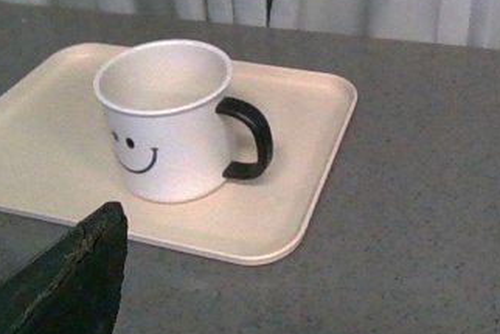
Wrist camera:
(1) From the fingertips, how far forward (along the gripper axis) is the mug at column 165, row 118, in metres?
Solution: 0.245
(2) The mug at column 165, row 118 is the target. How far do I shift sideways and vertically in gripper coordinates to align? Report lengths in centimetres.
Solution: left 11.3; down 14.0
